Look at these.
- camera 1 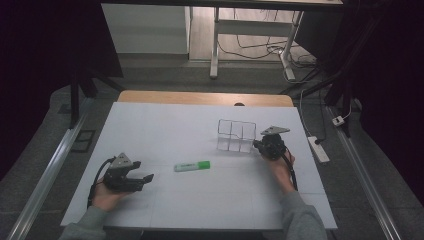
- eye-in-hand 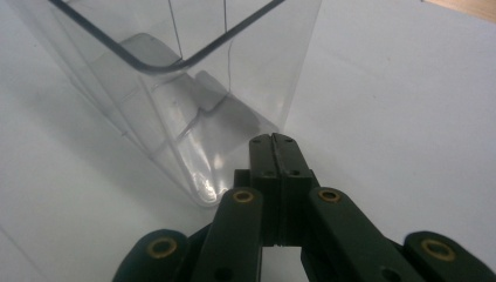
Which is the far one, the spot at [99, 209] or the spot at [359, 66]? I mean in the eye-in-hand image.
the spot at [359, 66]

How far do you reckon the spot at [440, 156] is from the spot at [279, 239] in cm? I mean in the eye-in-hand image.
approximately 11.6 cm

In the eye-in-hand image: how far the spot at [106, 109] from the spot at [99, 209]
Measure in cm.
approximately 5.3 cm

